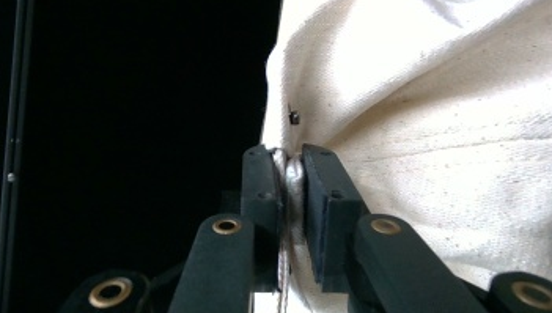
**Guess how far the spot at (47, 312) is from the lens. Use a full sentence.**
The camera is separated from the spot at (47, 312) by 105.7 centimeters.

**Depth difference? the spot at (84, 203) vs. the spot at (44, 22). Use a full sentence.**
Taking the spot at (44, 22) as the reference, the spot at (84, 203) is farther away by 13.8 centimeters.

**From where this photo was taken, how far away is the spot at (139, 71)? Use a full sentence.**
Measured from the camera, the spot at (139, 71) is 104.5 centimeters away.

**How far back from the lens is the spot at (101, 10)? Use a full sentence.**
The range from the camera to the spot at (101, 10) is 96.7 centimeters.

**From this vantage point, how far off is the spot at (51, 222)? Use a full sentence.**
The distance from the camera to the spot at (51, 222) is 100.8 centimeters.

